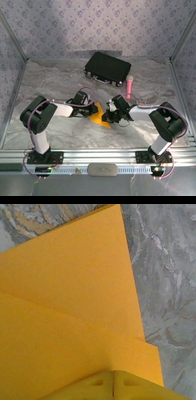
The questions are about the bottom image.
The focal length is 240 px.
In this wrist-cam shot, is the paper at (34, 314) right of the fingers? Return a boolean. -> false
